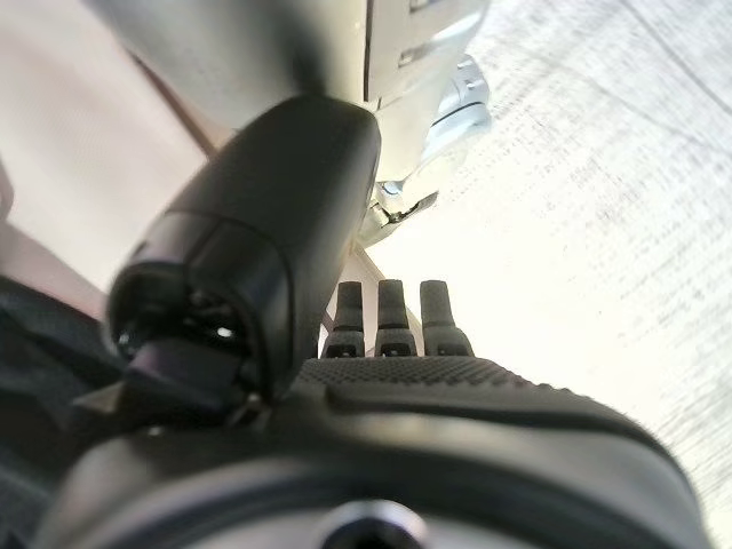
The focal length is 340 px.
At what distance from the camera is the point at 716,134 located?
496 millimetres

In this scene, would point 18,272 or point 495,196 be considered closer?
point 18,272

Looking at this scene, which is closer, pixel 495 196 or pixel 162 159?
pixel 162 159

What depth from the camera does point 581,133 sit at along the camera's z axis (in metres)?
0.53

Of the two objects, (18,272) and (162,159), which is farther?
(162,159)

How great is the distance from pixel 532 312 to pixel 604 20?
44.6 cm

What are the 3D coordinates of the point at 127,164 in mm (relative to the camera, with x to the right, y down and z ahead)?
(-225, -115, 369)

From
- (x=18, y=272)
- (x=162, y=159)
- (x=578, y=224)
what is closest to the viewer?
(x=18, y=272)

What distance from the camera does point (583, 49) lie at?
505mm

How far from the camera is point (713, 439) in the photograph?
0.63 meters

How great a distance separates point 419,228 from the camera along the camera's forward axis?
595 mm

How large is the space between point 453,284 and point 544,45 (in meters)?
0.39

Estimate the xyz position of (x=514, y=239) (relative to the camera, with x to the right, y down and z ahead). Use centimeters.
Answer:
(28.9, -5.4, 57.1)

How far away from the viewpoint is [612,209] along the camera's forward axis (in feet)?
1.78

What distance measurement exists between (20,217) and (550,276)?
676 mm

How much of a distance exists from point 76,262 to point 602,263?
70.3 cm

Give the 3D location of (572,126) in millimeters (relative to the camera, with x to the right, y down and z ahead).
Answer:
(356, -222, 529)

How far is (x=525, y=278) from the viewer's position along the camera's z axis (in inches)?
22.79

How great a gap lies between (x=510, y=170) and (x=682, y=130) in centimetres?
24.3

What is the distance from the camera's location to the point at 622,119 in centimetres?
51.4

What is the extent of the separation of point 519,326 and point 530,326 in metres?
0.02

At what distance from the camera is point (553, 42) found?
512 millimetres

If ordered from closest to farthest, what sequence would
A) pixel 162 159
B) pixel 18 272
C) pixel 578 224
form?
pixel 18 272 → pixel 162 159 → pixel 578 224
